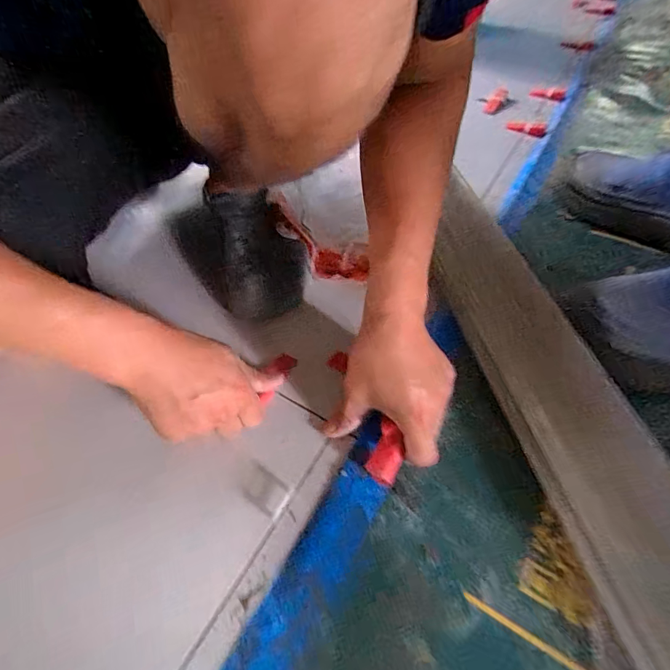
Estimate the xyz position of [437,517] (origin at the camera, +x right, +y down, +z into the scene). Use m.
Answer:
(0.086, 0.153, 0.326)

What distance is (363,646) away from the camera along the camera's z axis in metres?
0.27

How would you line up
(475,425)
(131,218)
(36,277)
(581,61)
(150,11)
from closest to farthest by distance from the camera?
1. (150,11)
2. (36,277)
3. (475,425)
4. (131,218)
5. (581,61)

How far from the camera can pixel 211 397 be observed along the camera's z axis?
313 millimetres

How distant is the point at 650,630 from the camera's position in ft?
0.85

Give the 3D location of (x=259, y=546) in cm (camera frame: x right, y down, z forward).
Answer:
(-6.2, 17.3, 31.1)

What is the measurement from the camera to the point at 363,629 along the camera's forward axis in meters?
0.28

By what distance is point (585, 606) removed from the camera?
0.931ft

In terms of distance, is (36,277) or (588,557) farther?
(588,557)

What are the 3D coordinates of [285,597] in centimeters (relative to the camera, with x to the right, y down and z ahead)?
(-3.8, 20.0, 29.0)

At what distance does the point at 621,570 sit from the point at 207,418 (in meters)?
0.33

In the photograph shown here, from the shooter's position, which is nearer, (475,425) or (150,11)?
(150,11)

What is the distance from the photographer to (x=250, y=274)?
442mm

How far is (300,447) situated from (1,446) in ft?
1.20

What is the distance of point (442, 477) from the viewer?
13.61 inches

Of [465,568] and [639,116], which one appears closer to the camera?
[465,568]

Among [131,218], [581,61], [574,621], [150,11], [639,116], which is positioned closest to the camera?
[150,11]

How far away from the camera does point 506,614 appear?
0.29 m

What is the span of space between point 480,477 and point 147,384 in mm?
294

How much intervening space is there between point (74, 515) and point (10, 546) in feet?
0.22

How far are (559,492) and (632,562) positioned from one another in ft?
0.19

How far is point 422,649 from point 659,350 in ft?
1.35

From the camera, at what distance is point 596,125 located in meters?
0.73
